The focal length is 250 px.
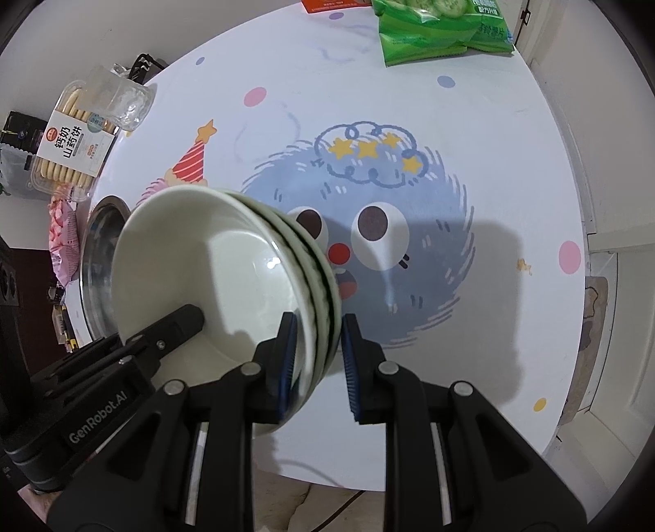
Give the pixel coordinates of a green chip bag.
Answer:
(442, 29)

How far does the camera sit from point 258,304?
13.6cm

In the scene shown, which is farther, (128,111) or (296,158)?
(128,111)

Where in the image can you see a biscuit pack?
(71, 143)

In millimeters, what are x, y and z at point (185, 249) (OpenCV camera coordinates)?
(-75, -5, 129)

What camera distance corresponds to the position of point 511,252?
0.13 metres

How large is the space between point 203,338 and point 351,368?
102mm

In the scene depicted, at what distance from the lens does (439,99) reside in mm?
146

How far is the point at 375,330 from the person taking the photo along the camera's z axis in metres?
0.16

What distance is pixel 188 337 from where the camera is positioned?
126 mm

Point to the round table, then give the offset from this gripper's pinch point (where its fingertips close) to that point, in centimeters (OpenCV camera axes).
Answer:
(503,135), offset (13.5, -12.6, 0.1)

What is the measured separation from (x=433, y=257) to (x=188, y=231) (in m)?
0.15

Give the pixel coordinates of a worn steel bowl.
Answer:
[100, 262]

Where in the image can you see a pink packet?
(61, 237)

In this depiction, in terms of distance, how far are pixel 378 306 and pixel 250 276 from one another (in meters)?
0.08

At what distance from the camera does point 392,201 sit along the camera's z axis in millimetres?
157

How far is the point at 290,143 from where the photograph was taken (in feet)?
0.60

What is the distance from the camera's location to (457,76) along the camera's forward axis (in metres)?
0.14

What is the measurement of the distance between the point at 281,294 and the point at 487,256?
0.430 feet

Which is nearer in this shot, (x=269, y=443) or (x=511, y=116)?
(x=511, y=116)

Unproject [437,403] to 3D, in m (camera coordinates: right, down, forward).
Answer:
(0.037, 0.045, 0.062)

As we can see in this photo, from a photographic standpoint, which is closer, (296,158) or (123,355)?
(123,355)
